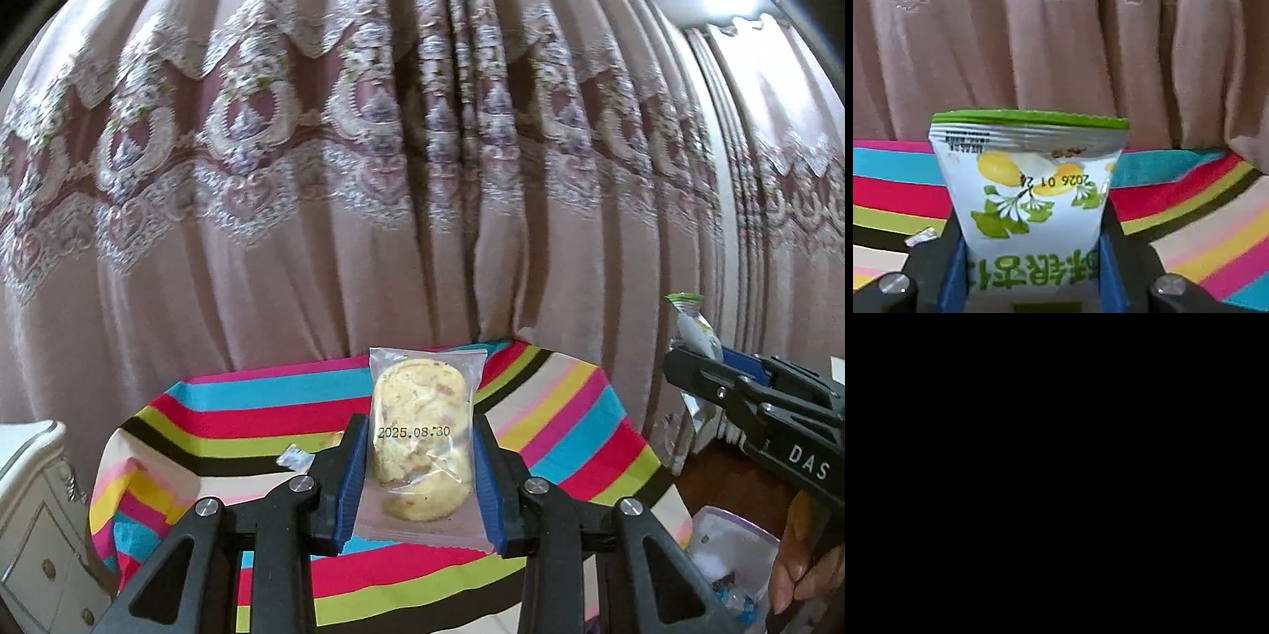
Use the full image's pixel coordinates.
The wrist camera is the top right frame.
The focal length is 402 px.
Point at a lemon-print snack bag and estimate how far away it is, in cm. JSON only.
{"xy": [1029, 195], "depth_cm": 10.2}
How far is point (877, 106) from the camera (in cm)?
81.4
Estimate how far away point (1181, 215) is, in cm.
62.5
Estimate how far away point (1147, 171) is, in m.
0.723
